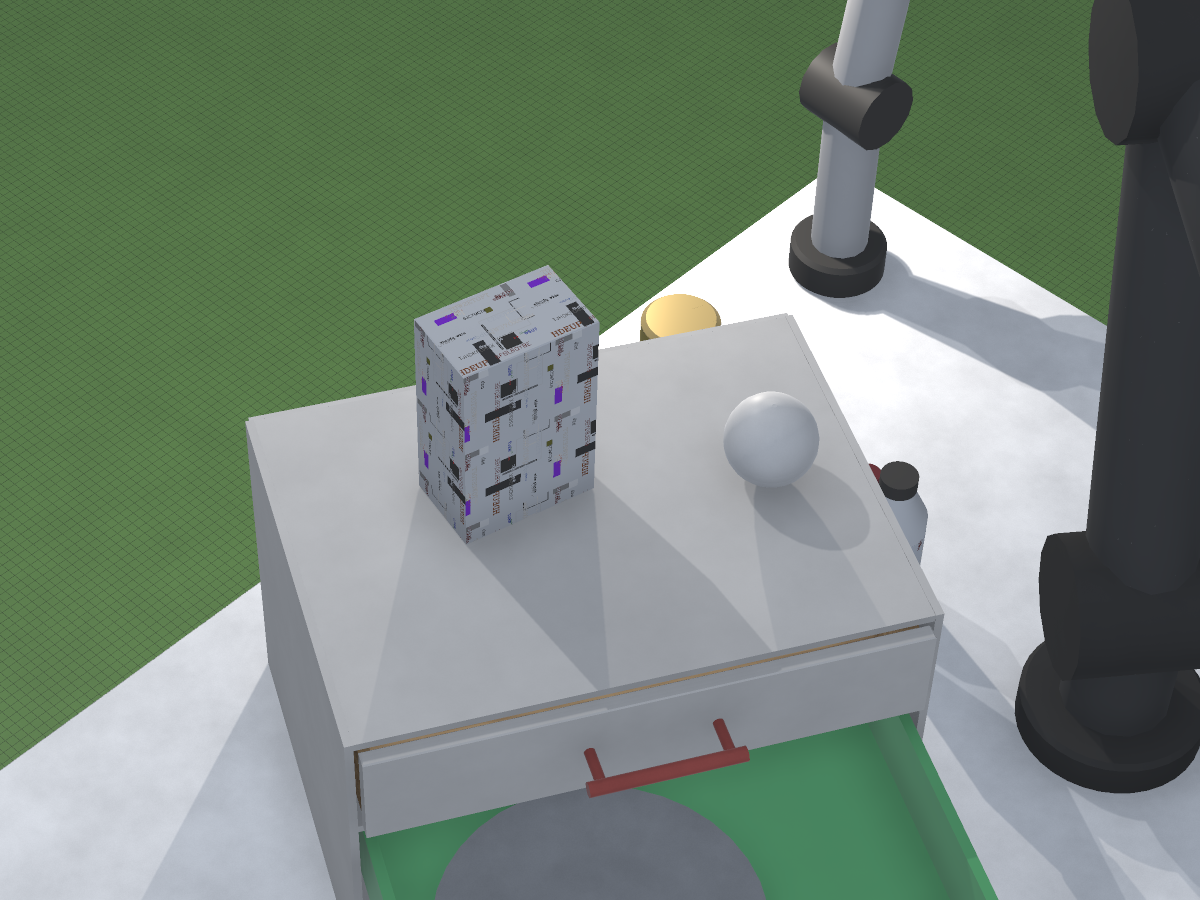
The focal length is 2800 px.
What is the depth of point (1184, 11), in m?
1.774
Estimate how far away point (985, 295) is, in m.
2.493
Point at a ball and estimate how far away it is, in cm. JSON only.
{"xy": [771, 439], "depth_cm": 190.8}
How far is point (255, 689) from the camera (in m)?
2.162
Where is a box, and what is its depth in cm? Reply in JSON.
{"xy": [506, 402], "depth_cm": 183.5}
